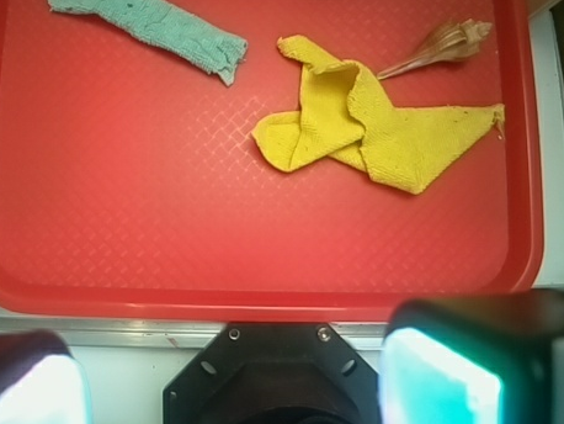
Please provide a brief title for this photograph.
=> Cloths and a Shell on a Red Tray
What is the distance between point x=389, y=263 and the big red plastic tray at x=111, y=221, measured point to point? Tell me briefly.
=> Somewhere around 7.9 inches.
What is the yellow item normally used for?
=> It is normally used for wiping or cleaning surfaces.
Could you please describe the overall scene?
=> A red tray with a raised rim holds a crumpled yellow cloth, a rolled or folded teal cloth and a tan, ribbed object resembling a seashell. Dark gripper parts are visible along the bottom edge of the view, with bright white and cyan areas on either side.
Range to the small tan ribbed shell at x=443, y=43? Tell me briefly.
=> Maybe 11.5 inches.
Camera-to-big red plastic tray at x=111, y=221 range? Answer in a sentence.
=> The camera is 10.9 inches from the big red plastic tray at x=111, y=221.
